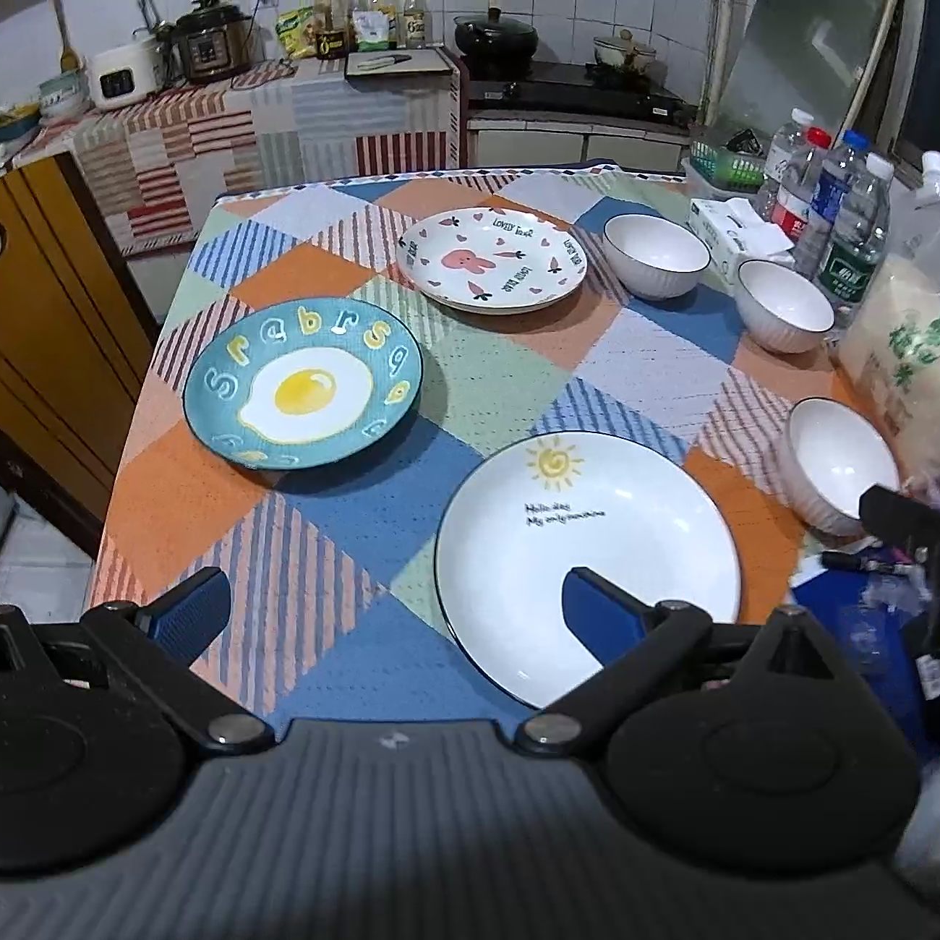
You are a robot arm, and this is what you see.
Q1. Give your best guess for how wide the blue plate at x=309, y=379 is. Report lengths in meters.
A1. Looks like 0.196 m.

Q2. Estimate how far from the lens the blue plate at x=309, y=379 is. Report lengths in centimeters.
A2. It's about 45.7 cm away.

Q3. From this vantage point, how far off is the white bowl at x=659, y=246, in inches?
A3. 20.3 in from the camera.

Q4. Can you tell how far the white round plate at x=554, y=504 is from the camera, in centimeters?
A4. Close to 36.3 cm.

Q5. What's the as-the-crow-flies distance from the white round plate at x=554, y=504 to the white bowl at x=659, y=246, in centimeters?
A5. I get 35.6 cm.

